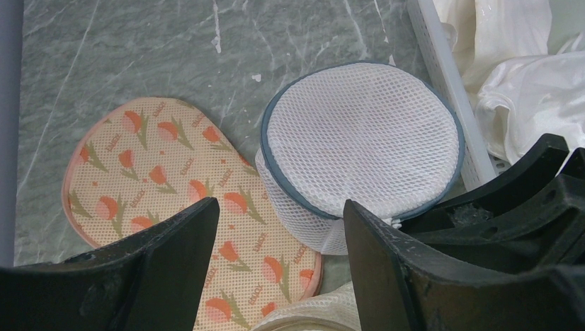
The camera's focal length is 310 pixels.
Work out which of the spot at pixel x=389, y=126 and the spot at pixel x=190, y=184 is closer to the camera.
the spot at pixel x=389, y=126

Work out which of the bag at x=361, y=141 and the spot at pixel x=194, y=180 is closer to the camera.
the bag at x=361, y=141

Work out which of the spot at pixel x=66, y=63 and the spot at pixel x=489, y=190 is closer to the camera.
the spot at pixel x=489, y=190

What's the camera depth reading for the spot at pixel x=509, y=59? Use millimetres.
312 mm

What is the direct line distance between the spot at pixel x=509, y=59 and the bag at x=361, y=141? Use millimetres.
203 mm

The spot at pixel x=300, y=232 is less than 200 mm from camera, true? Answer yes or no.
no

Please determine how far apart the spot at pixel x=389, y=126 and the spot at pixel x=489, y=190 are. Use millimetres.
89 mm

